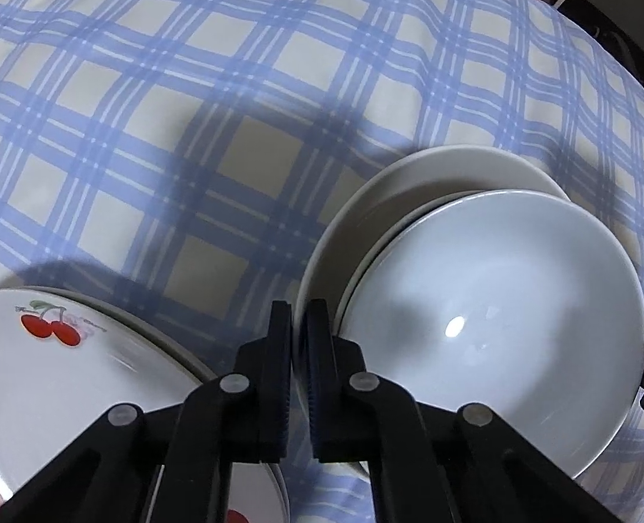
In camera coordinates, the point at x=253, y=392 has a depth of 8 centimeters.
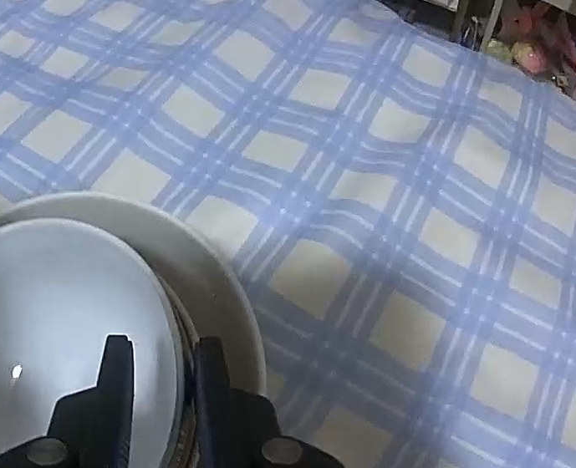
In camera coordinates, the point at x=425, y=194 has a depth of 25 centimeters.
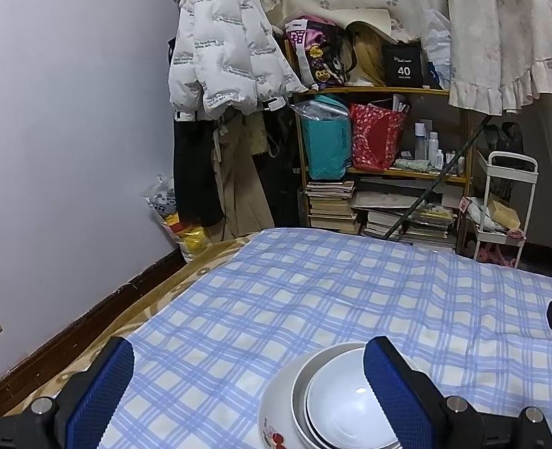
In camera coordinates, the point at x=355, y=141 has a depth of 114 centimeters.
